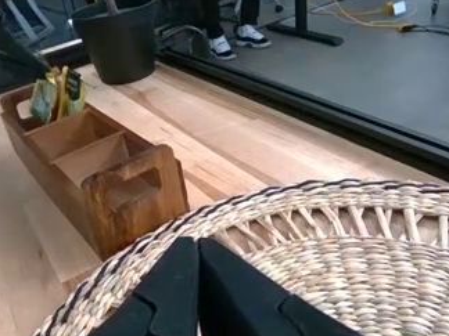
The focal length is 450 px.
Q1. Q: how far are the fingertips from the round wicker tray located at (442, 266) (inches)?
A1. About 8.5 inches

Q2. Give the lateral move that would center the gripper on the narrow wooden box located at (110, 174). I need it in inches.
A2. 1.8 inches left

Q3. Say the depth of the narrow wooden box located at (110, 174). I need it in inches.
A3. About 12.3 inches

